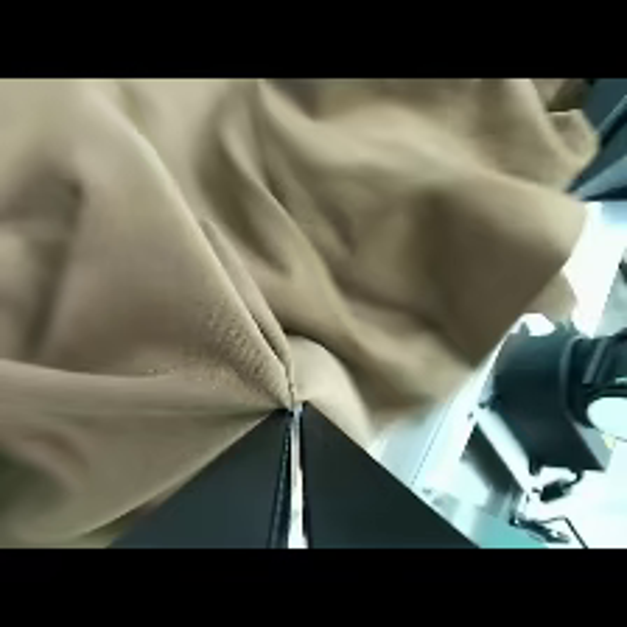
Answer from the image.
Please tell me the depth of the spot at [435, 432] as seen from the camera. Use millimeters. About 604 millimeters.
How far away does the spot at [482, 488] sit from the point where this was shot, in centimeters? About 63.5 centimeters.
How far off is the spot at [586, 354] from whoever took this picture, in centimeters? About 60.3 centimeters.
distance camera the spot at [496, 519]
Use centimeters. About 61.7 centimeters.
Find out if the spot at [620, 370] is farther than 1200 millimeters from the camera Nope.
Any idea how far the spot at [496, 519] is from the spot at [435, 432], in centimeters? About 10.2 centimeters.
